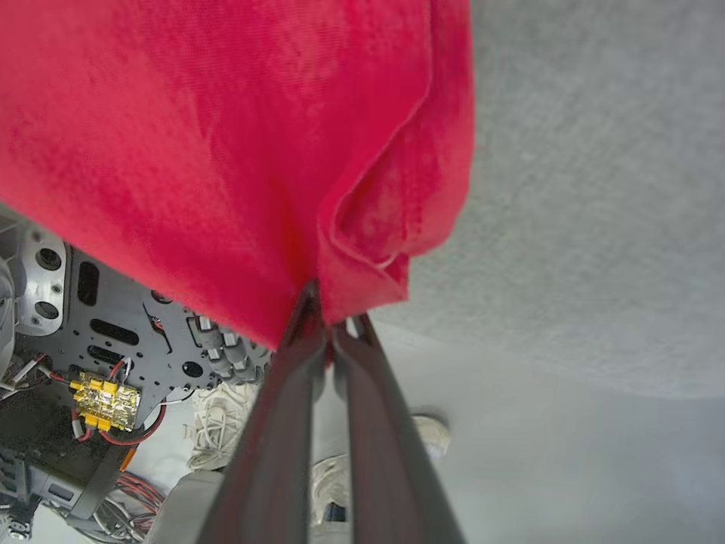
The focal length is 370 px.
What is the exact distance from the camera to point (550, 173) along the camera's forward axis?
0.12 meters

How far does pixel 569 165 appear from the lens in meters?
0.12

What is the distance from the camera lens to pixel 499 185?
0.13 m

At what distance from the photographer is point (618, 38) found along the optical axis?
0.09 meters

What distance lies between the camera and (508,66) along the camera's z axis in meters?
0.10

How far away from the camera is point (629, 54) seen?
0.311ft

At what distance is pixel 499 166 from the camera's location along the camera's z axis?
0.409 feet

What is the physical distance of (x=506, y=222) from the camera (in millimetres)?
131
